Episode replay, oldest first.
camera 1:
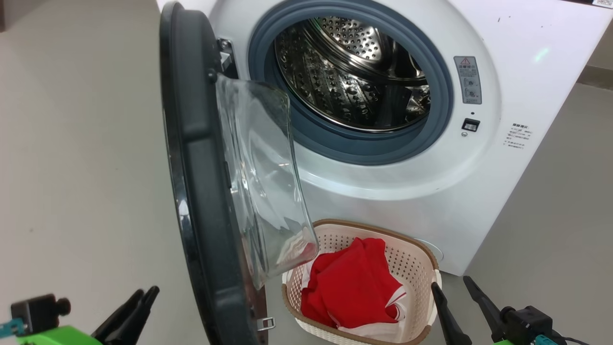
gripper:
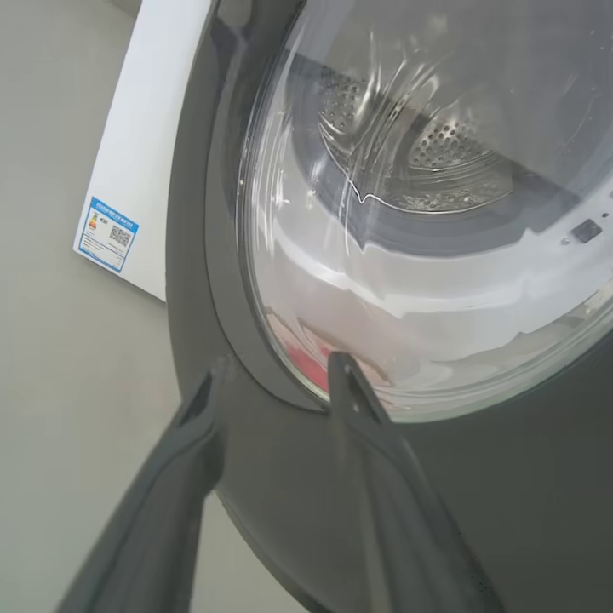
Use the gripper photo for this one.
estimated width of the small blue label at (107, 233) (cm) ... 8.2
